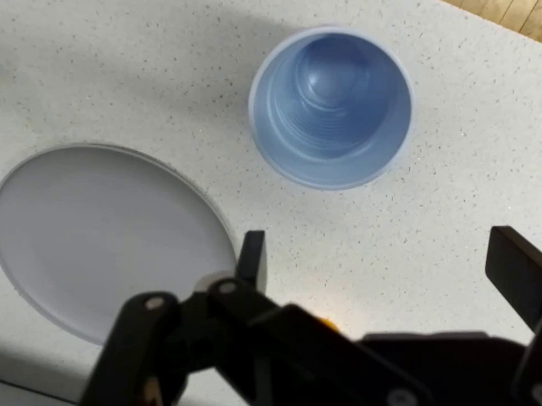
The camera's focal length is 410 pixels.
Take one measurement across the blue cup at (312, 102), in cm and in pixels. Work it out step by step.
True span ≈ 9.4 cm
Edges: (252, 83), (407, 134)
Span in the image = √((407 - 252)² + (134 - 83)²) = 163 px
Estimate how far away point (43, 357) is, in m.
0.55
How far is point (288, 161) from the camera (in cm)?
25.4
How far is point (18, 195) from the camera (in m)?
0.43
